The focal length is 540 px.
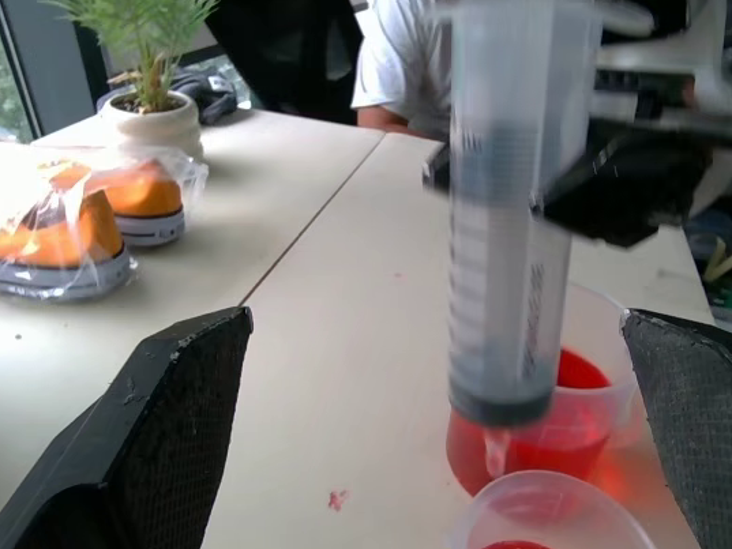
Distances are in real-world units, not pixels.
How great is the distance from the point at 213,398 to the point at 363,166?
0.591 meters

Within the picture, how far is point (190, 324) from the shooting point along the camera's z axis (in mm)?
86

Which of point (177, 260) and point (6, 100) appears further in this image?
point (6, 100)

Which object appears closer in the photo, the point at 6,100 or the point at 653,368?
the point at 653,368

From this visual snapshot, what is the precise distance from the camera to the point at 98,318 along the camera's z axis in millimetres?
390

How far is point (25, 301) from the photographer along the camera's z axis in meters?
0.396

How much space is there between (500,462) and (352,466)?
86mm

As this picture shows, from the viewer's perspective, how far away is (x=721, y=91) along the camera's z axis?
0.605 feet

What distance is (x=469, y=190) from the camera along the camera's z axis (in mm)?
168

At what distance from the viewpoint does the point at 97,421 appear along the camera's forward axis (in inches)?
2.51

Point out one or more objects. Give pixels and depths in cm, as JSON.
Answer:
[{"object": "white shirt", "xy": [408, 56], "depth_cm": 94.7}]

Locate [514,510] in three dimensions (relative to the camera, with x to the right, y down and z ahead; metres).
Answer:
(0.062, 0.098, 0.215)

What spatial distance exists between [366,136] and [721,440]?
70.8 cm

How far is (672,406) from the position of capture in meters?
0.079

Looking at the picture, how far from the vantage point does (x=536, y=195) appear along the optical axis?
0.495ft

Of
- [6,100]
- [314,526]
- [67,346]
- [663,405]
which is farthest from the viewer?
[6,100]

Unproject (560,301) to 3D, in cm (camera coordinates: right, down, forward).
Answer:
(6.7, 0.9, 18.0)

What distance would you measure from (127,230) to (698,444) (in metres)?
0.448
